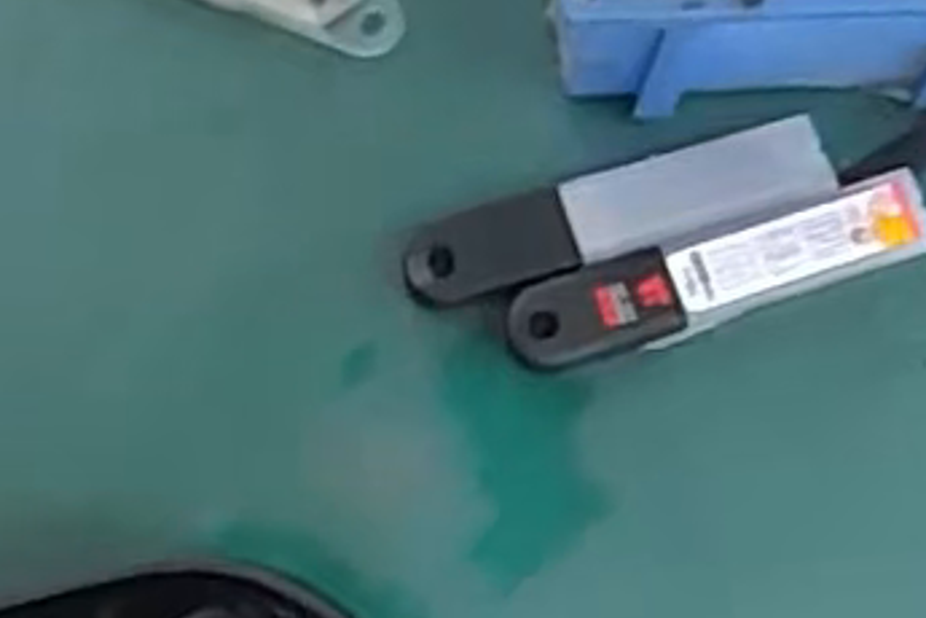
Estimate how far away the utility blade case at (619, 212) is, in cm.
47.7
